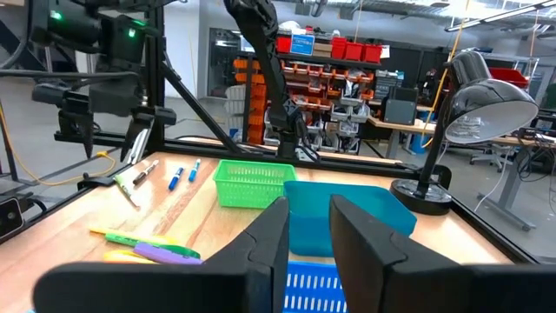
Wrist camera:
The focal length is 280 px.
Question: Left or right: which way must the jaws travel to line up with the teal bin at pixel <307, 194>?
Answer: right

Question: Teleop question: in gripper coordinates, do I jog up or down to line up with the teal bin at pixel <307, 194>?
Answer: down

